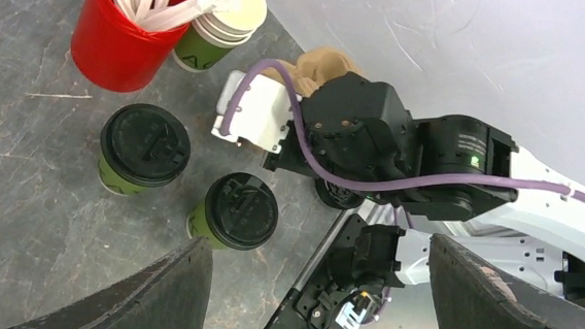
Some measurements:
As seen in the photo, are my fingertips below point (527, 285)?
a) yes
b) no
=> b)
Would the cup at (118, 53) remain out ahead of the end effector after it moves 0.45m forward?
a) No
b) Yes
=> a)
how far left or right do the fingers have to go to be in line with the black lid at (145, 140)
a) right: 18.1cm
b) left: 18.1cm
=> b)
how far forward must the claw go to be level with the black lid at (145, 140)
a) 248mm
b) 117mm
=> a)
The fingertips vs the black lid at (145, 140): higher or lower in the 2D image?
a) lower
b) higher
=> a)
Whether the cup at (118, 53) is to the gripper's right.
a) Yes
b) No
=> b)
